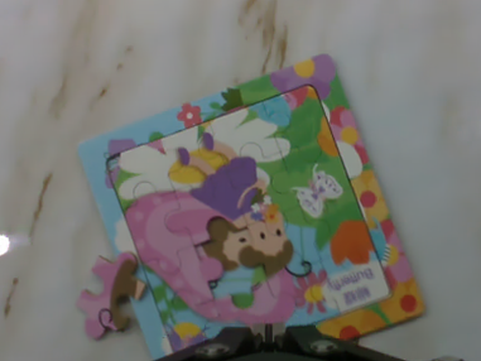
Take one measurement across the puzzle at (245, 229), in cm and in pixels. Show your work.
Physical size: about 13.8 cm
Edges: (136, 269), (376, 182)
Size in the image = sqrt((376 - 136)^2 + (269 - 182)^2) = 255 px
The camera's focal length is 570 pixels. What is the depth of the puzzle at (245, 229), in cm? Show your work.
Distance from the camera = focal length * physical size / size in the image = 570 * 13.8 / 255 = 30.8 cm
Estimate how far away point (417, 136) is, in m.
0.312
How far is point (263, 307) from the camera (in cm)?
30.7
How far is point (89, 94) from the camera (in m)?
0.317
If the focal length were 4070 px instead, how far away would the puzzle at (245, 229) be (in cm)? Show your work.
Distance from the camera = focal length * physical size / size in the image = 4070 * 13.8 / 255 = 220.3 cm
